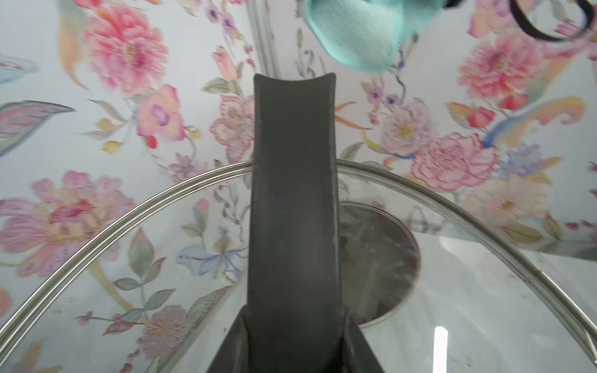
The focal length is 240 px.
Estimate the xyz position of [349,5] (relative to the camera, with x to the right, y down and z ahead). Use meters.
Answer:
(0.034, -0.113, 0.162)

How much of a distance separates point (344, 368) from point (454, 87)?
548mm

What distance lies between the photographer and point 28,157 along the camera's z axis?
0.299 metres

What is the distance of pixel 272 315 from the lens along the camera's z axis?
2.98 inches

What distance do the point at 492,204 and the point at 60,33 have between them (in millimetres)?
807

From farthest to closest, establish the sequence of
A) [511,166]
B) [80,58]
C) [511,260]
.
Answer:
[511,166] > [80,58] > [511,260]

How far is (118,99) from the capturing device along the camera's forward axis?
1.227 feet

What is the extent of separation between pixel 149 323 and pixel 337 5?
543mm

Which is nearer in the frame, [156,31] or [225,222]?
[156,31]

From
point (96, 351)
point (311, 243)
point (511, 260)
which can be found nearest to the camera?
point (311, 243)

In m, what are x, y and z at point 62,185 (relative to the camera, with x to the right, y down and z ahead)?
(-0.323, -0.001, 0.330)

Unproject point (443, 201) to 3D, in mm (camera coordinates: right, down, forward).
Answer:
(102, 10, 173)

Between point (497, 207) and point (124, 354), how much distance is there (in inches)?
30.51

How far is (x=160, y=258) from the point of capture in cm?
46.2

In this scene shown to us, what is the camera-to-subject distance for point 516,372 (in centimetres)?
34.6

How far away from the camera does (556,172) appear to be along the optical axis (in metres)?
0.464

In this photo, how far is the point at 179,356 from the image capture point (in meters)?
0.458

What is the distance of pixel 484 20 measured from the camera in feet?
1.357

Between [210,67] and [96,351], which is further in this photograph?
[210,67]

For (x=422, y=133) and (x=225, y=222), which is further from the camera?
(x=225, y=222)

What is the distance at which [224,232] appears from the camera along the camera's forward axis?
59.3cm

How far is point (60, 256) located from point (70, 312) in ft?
0.263

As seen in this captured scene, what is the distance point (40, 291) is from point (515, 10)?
64.8 centimetres
